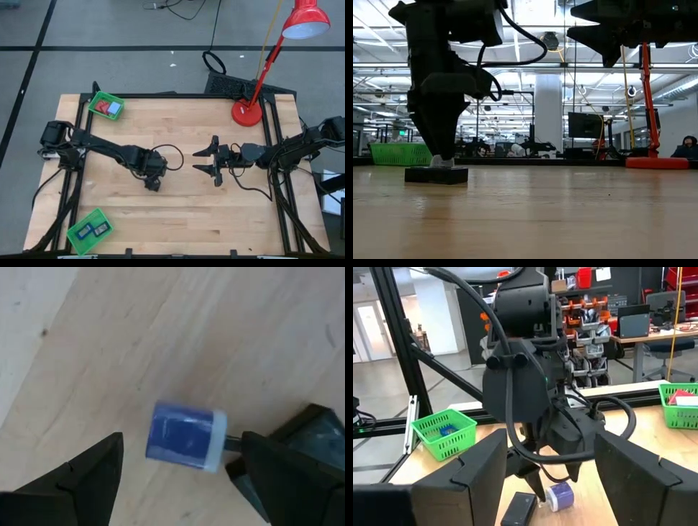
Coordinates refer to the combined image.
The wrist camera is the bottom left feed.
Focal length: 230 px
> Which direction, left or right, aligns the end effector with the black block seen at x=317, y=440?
right
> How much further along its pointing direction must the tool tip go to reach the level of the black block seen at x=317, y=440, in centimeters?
around 0.6 cm
